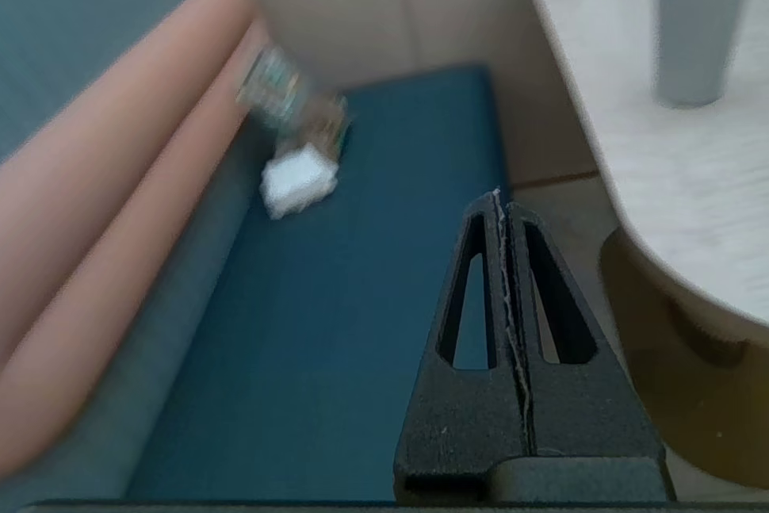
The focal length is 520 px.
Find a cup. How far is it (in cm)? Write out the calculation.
Location: (695, 30)
Endpoints: (656, 29), (736, 31)
Apparent size = √((736 − 656)² + (31 − 29)²) = 80 px
True size ≈ 6.4 cm
Distance from the camera = focal length × true size ÷ apparent size = 520 × 6.4 ÷ 80 = 41.6 cm
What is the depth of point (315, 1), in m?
1.314
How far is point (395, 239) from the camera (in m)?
0.879
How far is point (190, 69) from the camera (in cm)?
82.9
